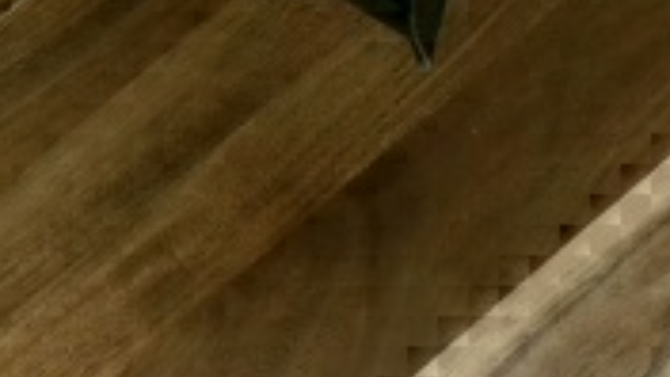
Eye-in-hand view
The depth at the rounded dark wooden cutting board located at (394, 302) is 44cm.
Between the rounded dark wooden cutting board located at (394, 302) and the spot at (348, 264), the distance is 2cm.
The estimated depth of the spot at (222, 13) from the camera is 47cm.
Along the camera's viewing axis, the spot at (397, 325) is 44cm out.
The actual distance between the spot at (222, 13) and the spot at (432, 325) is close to 15cm.
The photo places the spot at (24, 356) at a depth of 45cm.
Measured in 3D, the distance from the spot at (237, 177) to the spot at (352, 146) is 5cm.
